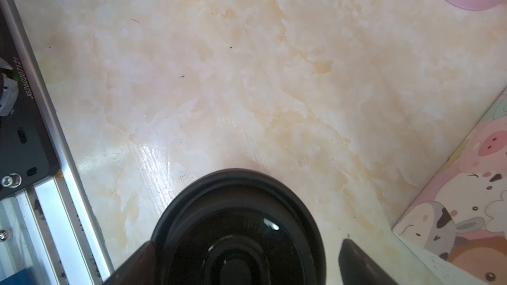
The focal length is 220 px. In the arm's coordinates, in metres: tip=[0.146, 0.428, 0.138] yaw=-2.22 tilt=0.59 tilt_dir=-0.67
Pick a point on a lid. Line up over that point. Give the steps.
Lid: pixel (236, 237)
Going straight down, the gripper lands at: (244, 251)
Error right in the image: about -0.003 m
Error up in the image: about 0.006 m
Image right, in the arm's axes = (cos(yaw), sin(yaw)) = (cos(-2.22), sin(-2.22)) = (-0.605, -0.797)
Image up, in the arm's axes = (-sin(yaw), cos(yaw)) = (0.797, -0.605)
Move = error right * image right + error up * image up = -0.003 * (-0.605, -0.797) + 0.006 * (0.797, -0.605) = (0.007, -0.001) m
New position = tip + move = (0.146, 0.428) + (0.007, -0.001) = (0.153, 0.427) m
Distance to move = sqrt(0.007^2 + (-0.001)^2) = 0.007 m
Lined up before the move (within 0.02 m)? 0.007 < 0.02, so yes
